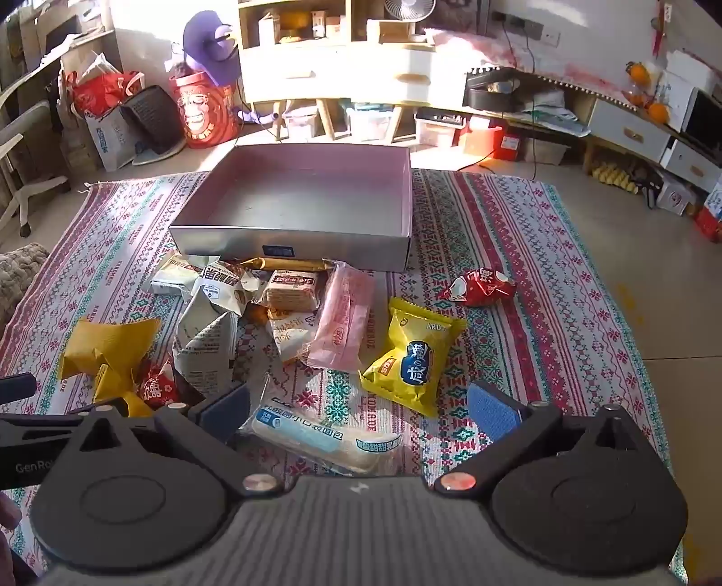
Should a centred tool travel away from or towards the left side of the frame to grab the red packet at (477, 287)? Away from.
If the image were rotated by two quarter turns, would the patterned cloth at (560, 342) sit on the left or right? Left.
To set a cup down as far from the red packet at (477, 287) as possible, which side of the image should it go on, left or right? Left.
